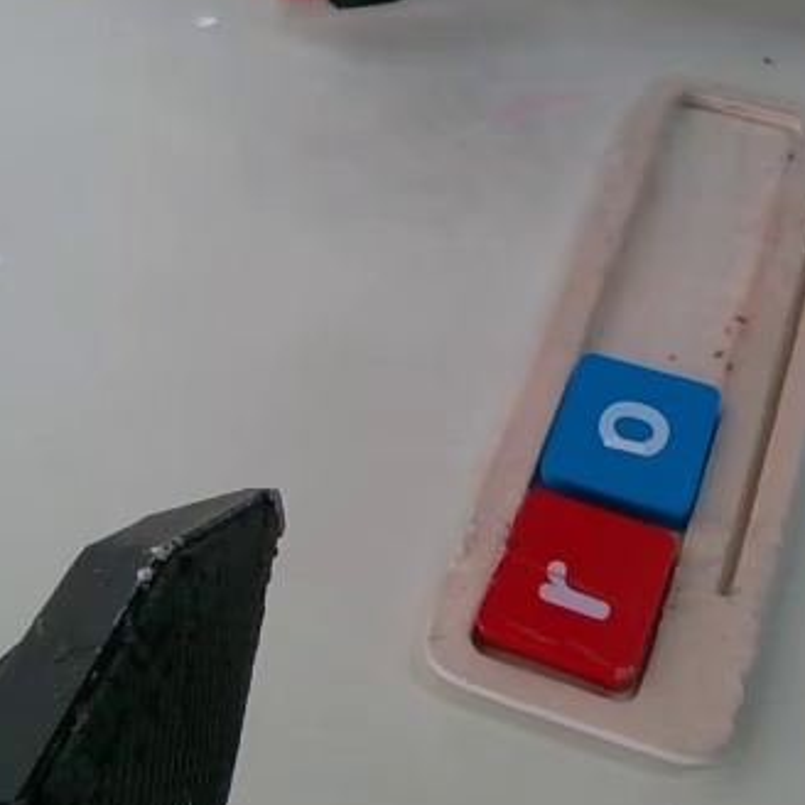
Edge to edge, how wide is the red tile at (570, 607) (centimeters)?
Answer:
3.1 centimeters.
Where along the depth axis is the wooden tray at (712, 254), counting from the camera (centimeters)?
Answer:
22.5 centimeters.
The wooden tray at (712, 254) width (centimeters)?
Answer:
5.9 centimeters.
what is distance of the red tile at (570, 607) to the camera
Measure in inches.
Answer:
7.0 inches.
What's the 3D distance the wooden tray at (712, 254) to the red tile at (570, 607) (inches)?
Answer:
3.8 inches.
